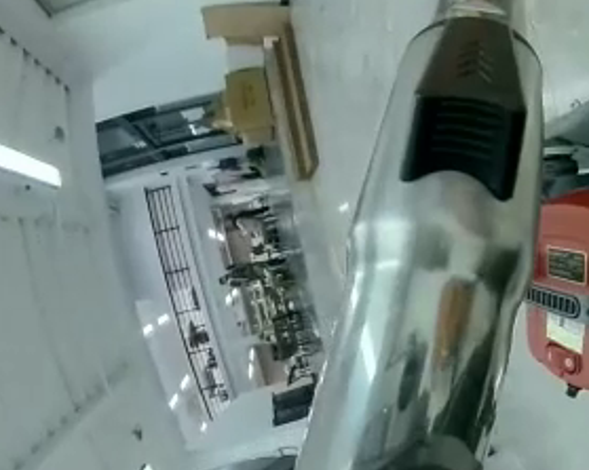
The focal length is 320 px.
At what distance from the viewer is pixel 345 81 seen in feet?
7.442

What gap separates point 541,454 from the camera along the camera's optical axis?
73.9 centimetres

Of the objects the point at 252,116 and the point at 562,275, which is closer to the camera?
the point at 562,275

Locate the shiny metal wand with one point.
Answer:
[442,253]

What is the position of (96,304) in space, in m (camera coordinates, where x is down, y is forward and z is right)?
(0.713, 3.490, -2.342)

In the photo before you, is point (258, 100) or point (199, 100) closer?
point (258, 100)

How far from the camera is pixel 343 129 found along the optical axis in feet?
8.276

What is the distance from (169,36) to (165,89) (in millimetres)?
1251

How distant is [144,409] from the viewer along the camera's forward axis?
11.838ft

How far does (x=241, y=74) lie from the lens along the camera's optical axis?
15.434 ft

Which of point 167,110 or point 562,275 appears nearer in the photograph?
point 562,275

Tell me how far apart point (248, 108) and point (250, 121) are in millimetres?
183

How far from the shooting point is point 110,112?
16.684 feet

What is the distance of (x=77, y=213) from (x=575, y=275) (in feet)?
14.552

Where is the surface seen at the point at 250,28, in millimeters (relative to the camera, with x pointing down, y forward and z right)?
(-2591, 3877, -606)

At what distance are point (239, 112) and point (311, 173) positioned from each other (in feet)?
5.420

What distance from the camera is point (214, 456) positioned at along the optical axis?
12.455ft

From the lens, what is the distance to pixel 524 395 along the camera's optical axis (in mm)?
848
